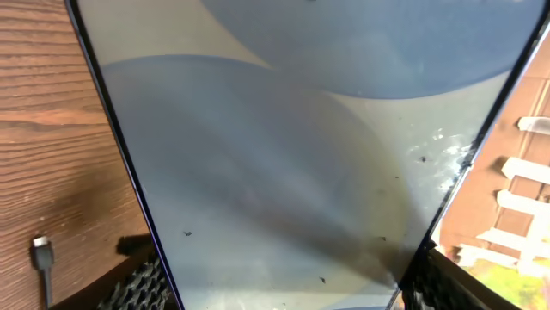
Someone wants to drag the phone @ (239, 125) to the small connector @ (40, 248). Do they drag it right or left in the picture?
left
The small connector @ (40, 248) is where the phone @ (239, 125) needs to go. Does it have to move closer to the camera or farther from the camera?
farther
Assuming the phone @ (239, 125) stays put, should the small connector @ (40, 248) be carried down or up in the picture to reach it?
up
